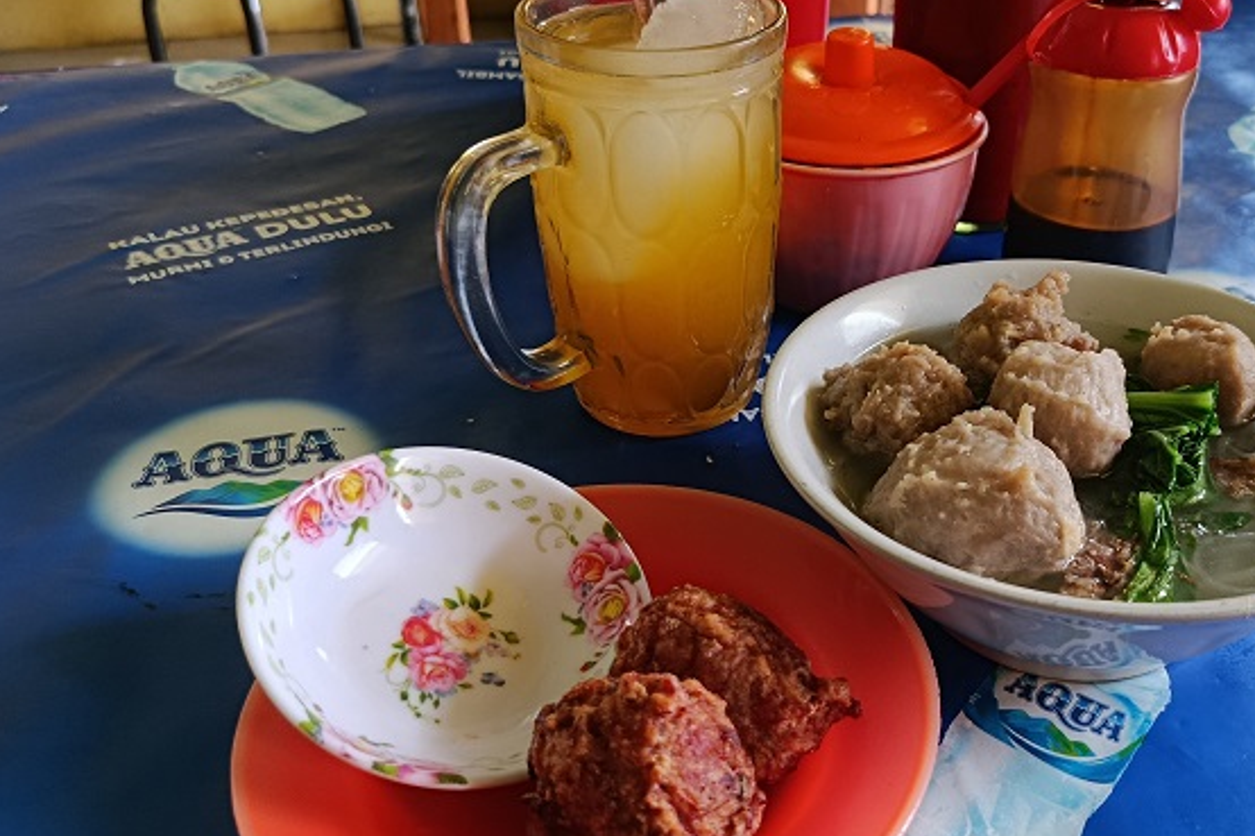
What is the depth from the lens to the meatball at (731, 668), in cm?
27.1
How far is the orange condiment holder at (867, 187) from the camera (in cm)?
47.8
